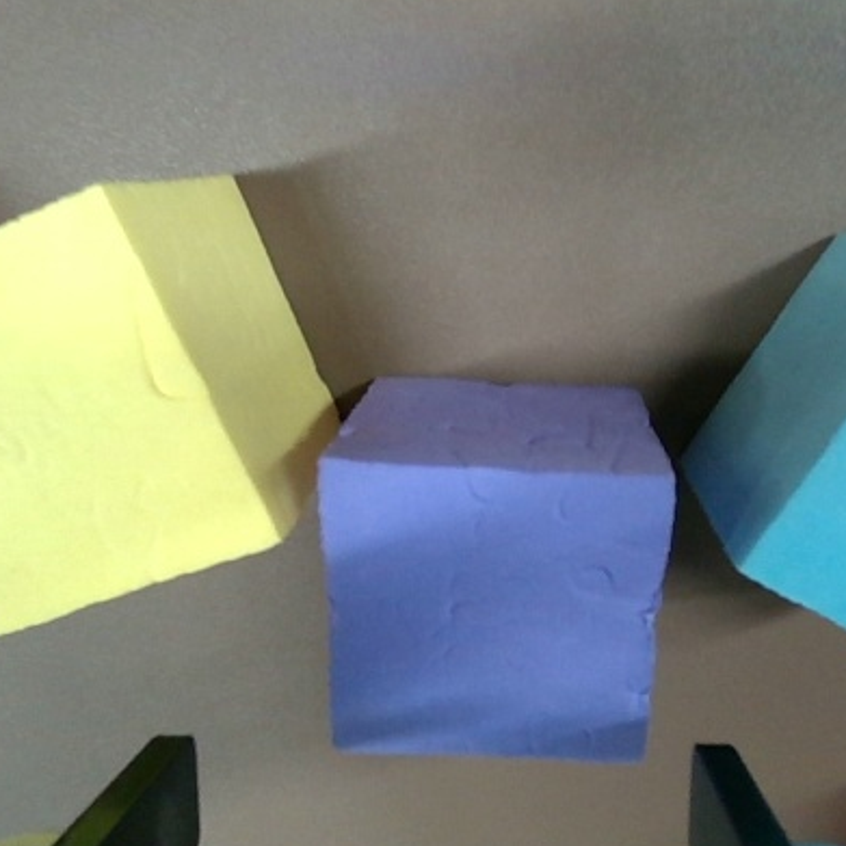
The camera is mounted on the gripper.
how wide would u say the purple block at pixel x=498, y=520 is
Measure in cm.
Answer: It's about 5.8cm across.
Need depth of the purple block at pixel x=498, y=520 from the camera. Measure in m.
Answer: That's 0.141m.
